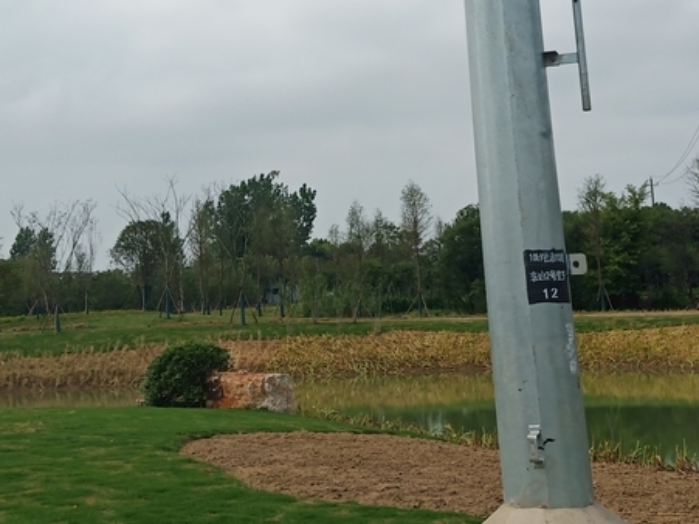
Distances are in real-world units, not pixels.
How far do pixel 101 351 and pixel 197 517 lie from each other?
82.9 ft

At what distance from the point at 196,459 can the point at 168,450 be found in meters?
0.73

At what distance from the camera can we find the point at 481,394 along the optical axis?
26003 mm

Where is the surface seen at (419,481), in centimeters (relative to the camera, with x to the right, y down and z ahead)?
(65, 198, 1109)

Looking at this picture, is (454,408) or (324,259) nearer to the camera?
(454,408)

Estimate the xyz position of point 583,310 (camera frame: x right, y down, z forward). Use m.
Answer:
(9.55, 1.98, 48.30)

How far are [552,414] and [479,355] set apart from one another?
2682cm

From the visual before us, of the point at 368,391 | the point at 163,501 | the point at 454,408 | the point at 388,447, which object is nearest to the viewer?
the point at 163,501

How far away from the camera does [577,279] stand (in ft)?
171

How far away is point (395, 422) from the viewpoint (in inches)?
796

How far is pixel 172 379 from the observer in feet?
62.4

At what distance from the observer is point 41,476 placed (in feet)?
36.3

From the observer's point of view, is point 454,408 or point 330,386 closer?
point 454,408

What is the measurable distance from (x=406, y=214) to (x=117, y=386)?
83.9ft

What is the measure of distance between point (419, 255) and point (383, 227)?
20.7ft

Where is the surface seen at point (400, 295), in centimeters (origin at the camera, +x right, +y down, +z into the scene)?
(227, 141, 5218)

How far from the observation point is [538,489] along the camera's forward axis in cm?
684

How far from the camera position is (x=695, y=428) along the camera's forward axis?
18.8 metres

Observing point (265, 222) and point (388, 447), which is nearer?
point (388, 447)

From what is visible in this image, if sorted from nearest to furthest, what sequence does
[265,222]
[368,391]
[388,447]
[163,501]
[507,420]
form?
[507,420]
[163,501]
[388,447]
[368,391]
[265,222]

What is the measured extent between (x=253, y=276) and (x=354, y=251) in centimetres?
683

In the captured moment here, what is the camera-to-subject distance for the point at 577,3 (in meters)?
6.97

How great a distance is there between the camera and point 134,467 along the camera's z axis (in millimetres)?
11837
